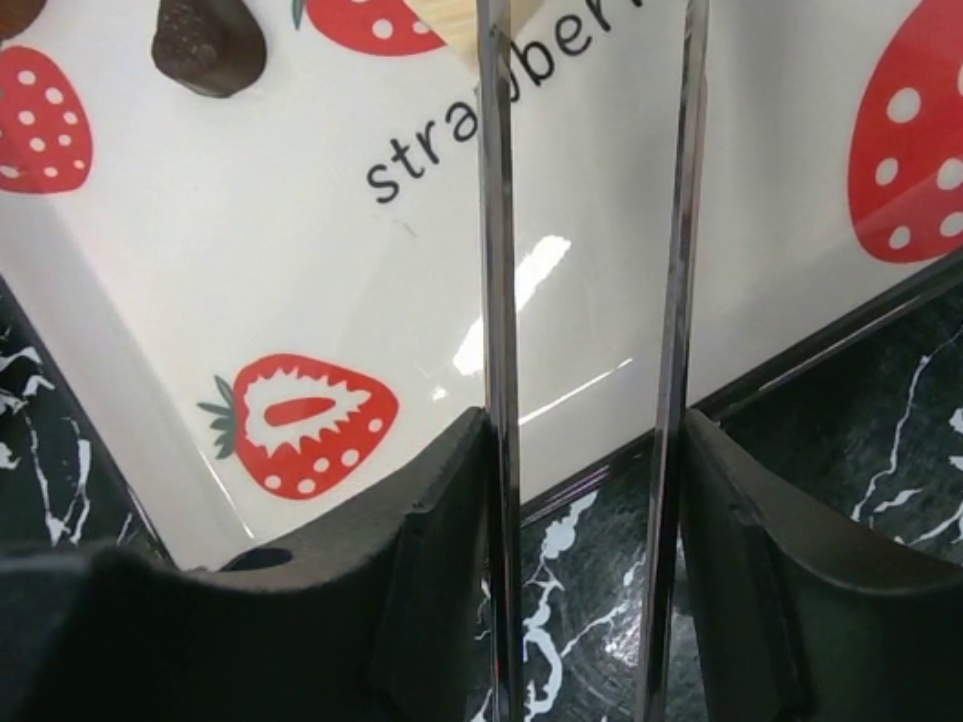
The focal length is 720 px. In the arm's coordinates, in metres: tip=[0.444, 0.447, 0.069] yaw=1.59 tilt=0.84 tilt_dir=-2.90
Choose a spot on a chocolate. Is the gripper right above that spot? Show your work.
Chocolate: at (208, 46)
Going straight down, the gripper lands at: (624, 394)
Gap right in the image ≈ -0.117 m
Gap up in the image ≈ 0.098 m
Image right, in the arm's axes = (cos(yaw), sin(yaw)) = (cos(1.59), sin(1.59)) = (-0.019, 1.000)
Image up, in the arm's axes = (-sin(yaw), cos(yaw)) = (-1.000, -0.019)
Move = gap right * image right + gap up * image up = -0.117 * (-0.019, 1.000) + 0.098 * (-1.000, -0.019) = (-0.096, -0.119) m
Goal = tip + move = (0.444, 0.447) + (-0.096, -0.119) = (0.348, 0.328) m
Length of the move = sqrt((-0.096)^2 + (-0.119)^2) = 0.153 m
Lined up (within 0.02 m)? 0.153 >= 0.02, so no
